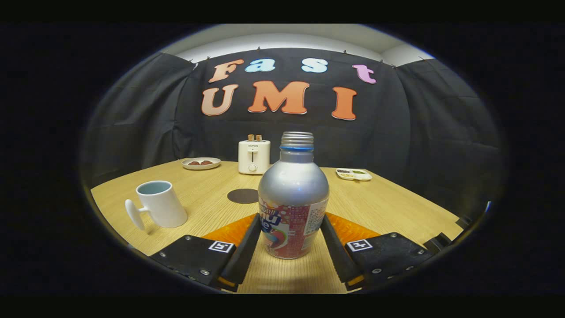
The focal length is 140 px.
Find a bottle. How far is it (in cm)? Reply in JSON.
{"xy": [293, 198], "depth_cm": 10.6}
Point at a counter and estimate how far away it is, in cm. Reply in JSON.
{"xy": [388, 207], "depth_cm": 30.1}
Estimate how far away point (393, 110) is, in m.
0.71
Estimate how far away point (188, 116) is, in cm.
83.4
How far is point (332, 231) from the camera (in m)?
0.10
